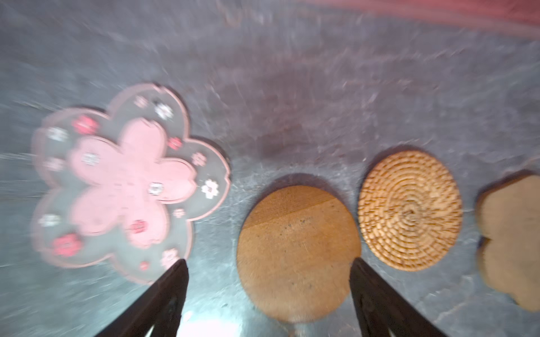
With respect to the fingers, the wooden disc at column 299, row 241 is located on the right.
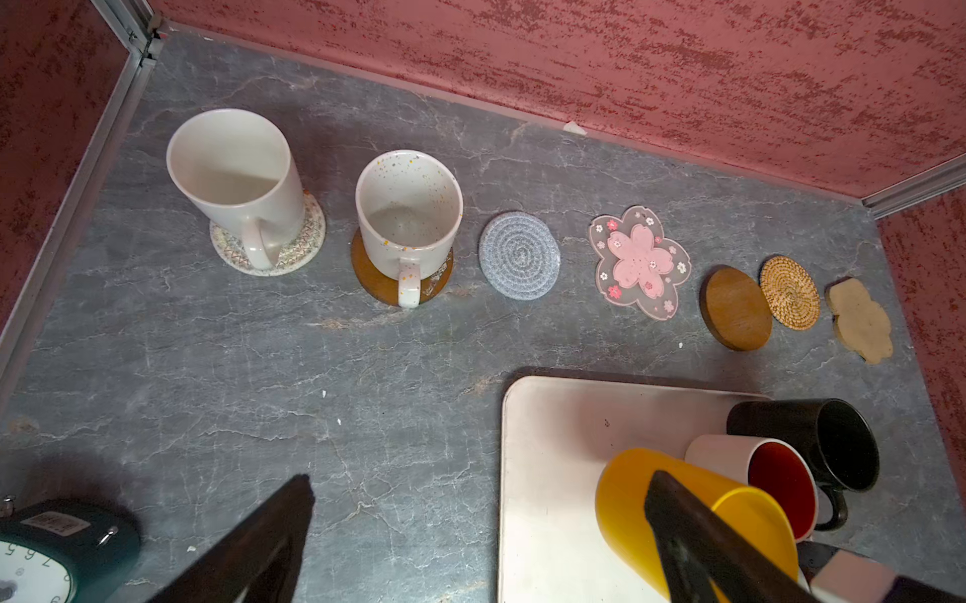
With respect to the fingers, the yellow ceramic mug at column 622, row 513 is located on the right.
